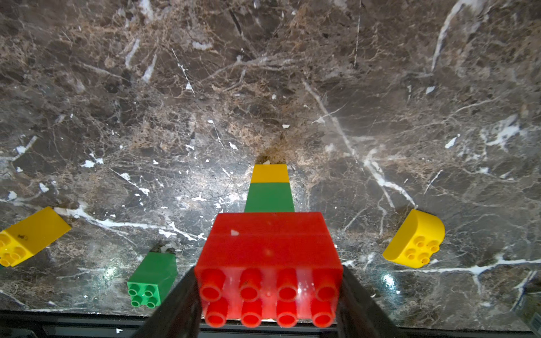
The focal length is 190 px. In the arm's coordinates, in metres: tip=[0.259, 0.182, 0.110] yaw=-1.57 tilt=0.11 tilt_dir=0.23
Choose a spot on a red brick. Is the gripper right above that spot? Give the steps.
Red brick: at (268, 243)
Where the gripper would land: (271, 276)
Gap right in the picture ~ -0.002 m
Gap up in the picture ~ 0.017 m
Picture right, in the arm's axes = (cos(yaw), sin(yaw)) = (cos(-1.57), sin(-1.57)) = (0.001, -1.000)
Picture up, in the arm's axes = (-sin(yaw), cos(yaw)) = (1.000, 0.001)
Move = gap right * picture right + gap up * picture up = -0.002 * (0.001, -1.000) + 0.017 * (1.000, 0.001) = (0.017, 0.002) m
Goal = tip + move = (0.259, 0.182) + (0.017, 0.002) = (0.276, 0.184) m
Distance to move = sqrt(0.017**2 + 0.002**2) = 0.017 m
Lined up (within 0.02 m)? 0.017 < 0.02, so yes
